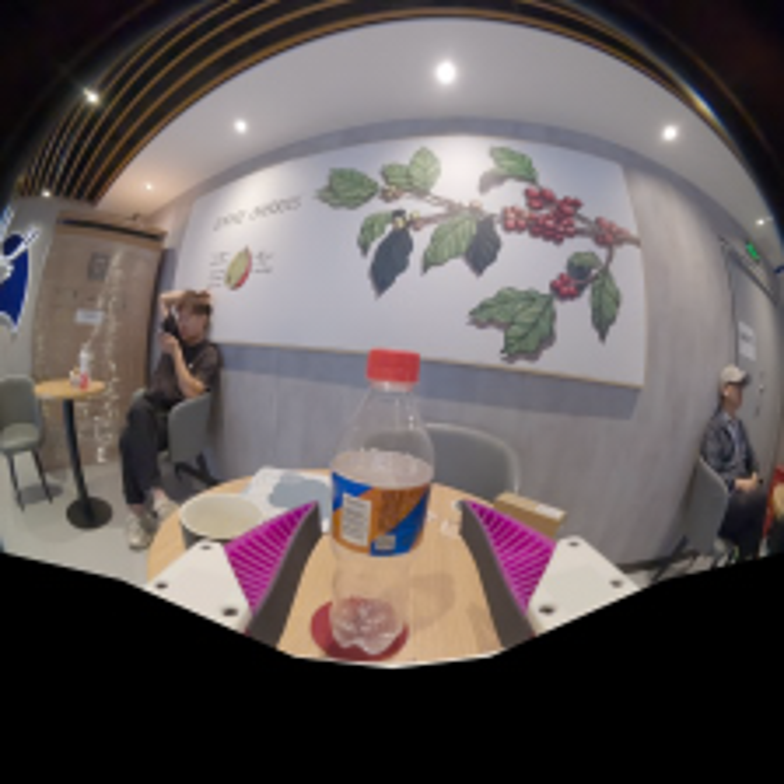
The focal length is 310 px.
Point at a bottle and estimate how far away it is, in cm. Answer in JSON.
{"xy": [383, 467], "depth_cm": 15.4}
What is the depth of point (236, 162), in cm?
163.4
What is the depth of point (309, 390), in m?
1.541
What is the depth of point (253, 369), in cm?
164.5
